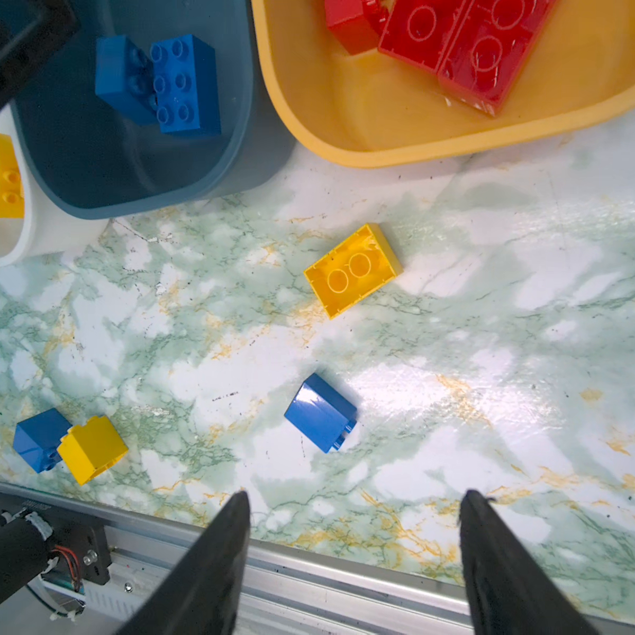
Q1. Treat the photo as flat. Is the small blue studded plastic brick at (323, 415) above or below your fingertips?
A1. above

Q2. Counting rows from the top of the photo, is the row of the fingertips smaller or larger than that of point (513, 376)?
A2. larger

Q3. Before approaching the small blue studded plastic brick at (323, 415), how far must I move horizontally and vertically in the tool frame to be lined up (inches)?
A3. 0.6 to the left, 3.0 down

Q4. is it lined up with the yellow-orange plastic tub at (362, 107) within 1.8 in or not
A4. no

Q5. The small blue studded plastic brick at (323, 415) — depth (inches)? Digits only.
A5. 9.2

